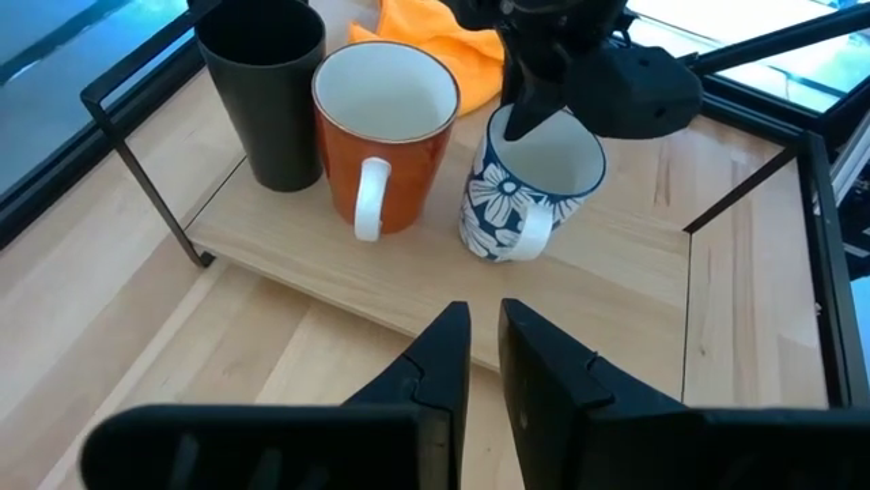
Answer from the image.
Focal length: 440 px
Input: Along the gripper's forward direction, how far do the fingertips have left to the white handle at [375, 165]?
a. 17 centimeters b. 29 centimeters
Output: a.
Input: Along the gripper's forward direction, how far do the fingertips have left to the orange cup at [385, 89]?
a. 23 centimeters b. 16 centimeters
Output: a.
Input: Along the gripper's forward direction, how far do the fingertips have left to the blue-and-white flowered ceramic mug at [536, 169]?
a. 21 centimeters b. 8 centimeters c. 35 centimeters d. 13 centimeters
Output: a.
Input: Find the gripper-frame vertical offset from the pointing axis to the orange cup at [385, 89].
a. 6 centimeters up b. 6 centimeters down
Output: a.
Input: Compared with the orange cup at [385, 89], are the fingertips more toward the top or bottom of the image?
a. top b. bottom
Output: b.
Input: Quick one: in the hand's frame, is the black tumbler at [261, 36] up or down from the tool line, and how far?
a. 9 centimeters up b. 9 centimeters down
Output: a.
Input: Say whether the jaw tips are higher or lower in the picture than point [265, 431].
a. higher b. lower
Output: a.
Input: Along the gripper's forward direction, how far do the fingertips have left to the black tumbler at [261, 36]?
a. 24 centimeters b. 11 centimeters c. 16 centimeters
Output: a.
